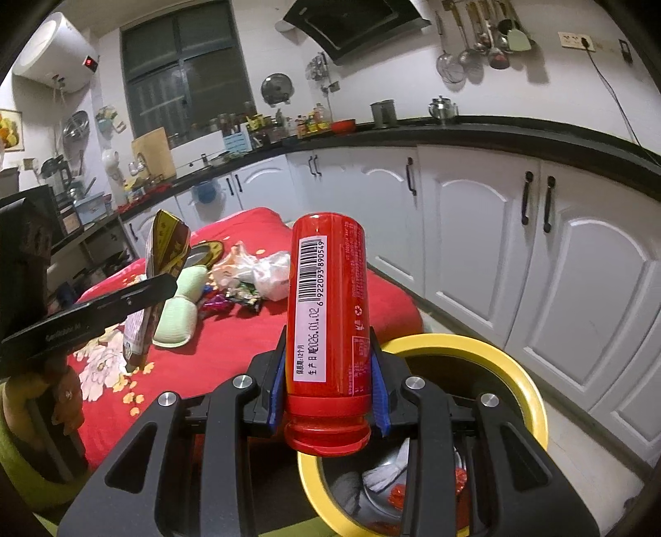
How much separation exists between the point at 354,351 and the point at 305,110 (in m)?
2.47

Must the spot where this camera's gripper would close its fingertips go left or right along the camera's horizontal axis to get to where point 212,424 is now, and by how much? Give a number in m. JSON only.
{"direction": "left", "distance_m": 0.034}

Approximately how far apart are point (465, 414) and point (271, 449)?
29.5 cm

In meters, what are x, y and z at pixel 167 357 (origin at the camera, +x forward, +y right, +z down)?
(0.289, -0.227, 0.120)

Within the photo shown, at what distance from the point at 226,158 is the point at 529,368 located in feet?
7.46

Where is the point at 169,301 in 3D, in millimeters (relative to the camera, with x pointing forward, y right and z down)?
(321, -236, 45)

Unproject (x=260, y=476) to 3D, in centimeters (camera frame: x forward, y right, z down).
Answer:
(22.8, -8.4, 25.2)

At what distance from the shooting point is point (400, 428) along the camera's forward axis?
64 mm

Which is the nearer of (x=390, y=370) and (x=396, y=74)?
(x=390, y=370)

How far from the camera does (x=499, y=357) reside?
247 millimetres

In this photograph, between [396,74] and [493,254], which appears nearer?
[493,254]

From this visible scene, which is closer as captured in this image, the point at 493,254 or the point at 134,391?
the point at 134,391

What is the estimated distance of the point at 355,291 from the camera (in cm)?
9.9

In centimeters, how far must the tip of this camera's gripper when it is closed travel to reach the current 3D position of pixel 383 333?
19.4

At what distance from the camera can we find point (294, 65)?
5.884 feet

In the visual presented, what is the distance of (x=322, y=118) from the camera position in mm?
1773

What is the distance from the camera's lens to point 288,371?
0.09 m

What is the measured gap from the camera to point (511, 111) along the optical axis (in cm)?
69.9

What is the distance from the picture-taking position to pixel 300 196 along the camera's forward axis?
1.78 meters

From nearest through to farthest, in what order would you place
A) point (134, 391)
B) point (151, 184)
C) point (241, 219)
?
point (134, 391), point (241, 219), point (151, 184)

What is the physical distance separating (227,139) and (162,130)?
614 millimetres

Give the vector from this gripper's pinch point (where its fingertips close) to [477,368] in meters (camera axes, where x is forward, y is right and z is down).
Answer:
(0.137, 0.189, 0.088)

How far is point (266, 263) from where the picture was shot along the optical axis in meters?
0.36

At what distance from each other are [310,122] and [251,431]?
220.9 cm

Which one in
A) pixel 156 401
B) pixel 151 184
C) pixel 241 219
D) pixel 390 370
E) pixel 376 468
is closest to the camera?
pixel 156 401

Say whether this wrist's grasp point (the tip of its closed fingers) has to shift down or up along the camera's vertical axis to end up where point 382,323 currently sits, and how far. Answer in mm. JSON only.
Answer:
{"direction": "down", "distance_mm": 28}

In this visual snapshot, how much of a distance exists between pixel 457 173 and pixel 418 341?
50.7 cm
